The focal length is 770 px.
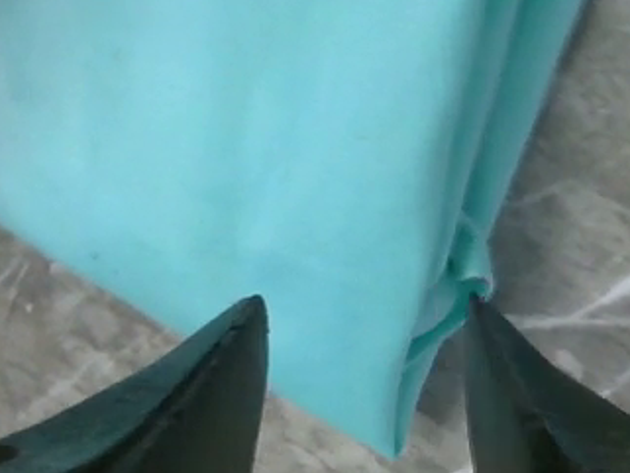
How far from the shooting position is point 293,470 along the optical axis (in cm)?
27.6

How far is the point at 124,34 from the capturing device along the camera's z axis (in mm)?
231

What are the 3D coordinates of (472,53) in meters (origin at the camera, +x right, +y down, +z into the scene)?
(0.035, -0.040, 0.166)

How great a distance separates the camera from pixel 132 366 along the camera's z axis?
12.25 inches

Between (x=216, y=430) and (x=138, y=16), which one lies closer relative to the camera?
(x=216, y=430)

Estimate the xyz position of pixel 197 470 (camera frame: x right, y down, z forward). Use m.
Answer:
(-0.015, 0.030, 0.101)

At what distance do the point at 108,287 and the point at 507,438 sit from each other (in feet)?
0.650

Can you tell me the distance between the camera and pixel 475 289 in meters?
0.197

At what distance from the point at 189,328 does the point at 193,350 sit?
5.37 inches

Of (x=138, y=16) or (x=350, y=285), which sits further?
(x=138, y=16)

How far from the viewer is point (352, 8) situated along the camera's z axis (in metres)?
0.185

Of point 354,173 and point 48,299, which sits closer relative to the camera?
point 354,173

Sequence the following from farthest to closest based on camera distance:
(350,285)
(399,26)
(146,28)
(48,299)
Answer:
(48,299) → (146,28) → (350,285) → (399,26)

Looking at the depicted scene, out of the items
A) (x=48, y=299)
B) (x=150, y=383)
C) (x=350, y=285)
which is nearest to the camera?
(x=150, y=383)

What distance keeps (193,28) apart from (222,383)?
5.06 inches

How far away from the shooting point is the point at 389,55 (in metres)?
0.178

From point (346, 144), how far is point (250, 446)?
3.29 inches

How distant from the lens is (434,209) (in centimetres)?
18.0

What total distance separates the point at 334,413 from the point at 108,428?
141 mm

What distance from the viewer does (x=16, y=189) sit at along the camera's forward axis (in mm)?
279

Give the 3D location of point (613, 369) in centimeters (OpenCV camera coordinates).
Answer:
(8.1, 3.6, 20.2)

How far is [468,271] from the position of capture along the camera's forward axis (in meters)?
0.191

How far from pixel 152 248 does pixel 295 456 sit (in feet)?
0.298
